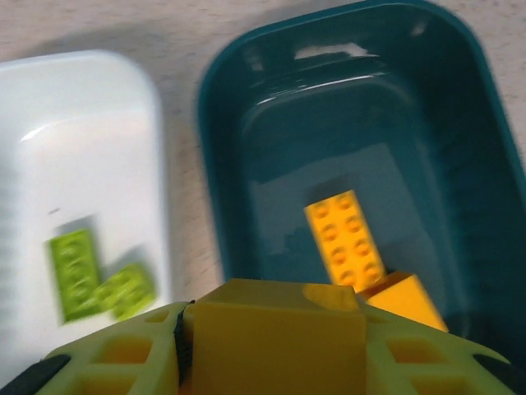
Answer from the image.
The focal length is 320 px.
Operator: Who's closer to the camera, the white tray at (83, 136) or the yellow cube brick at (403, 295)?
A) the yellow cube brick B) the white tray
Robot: A) the yellow cube brick
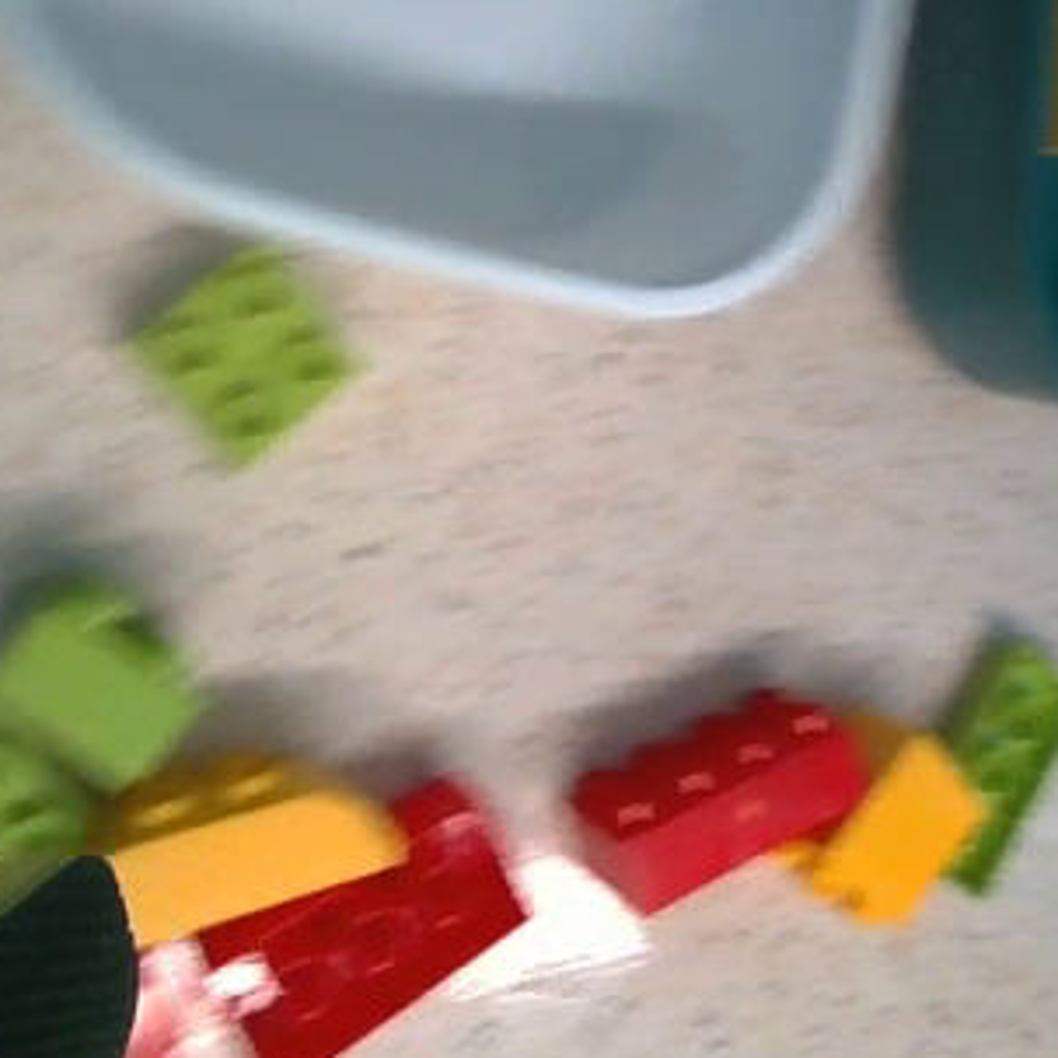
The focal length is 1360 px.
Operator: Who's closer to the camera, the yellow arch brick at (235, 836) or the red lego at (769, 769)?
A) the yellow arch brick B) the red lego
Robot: A) the yellow arch brick
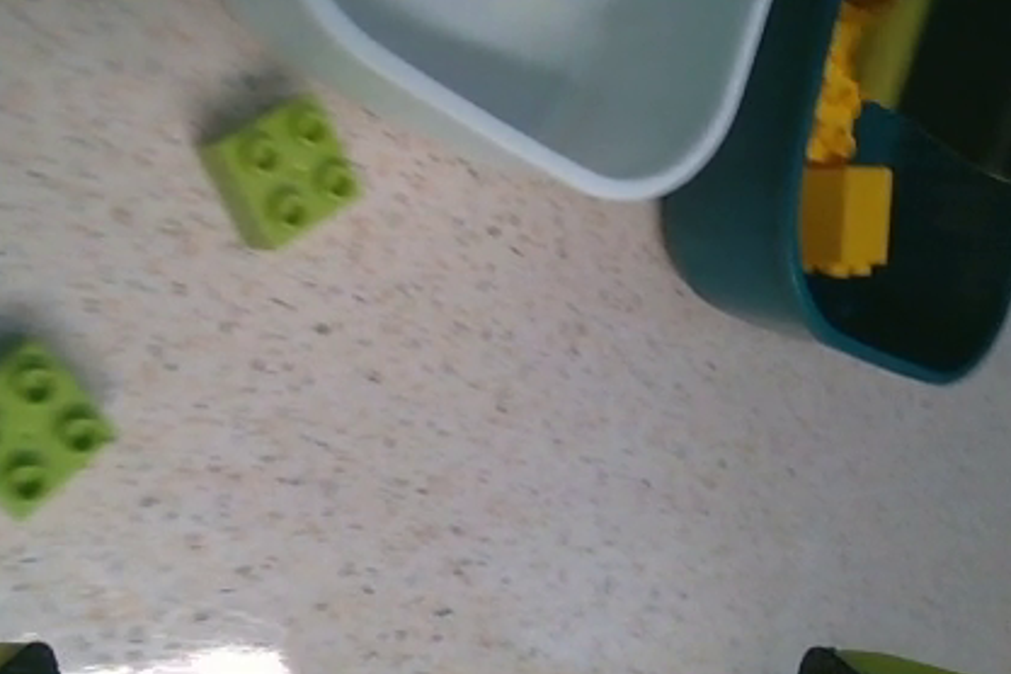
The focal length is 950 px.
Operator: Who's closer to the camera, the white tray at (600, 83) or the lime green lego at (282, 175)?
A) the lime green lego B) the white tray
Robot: A) the lime green lego
